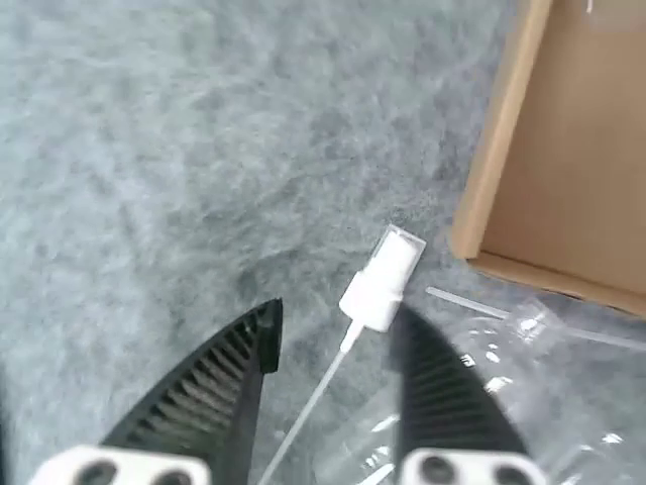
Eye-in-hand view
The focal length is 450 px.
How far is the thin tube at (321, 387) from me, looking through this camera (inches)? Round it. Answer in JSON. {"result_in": 8}
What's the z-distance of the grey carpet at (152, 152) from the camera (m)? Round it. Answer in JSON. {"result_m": 0.21}
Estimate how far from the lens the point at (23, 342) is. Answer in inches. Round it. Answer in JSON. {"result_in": 9}
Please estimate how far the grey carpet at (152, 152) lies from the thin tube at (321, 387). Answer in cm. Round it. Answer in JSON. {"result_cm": 13}
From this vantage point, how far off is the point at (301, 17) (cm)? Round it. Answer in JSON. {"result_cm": 19}
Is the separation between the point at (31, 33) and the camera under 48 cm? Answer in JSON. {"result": true}
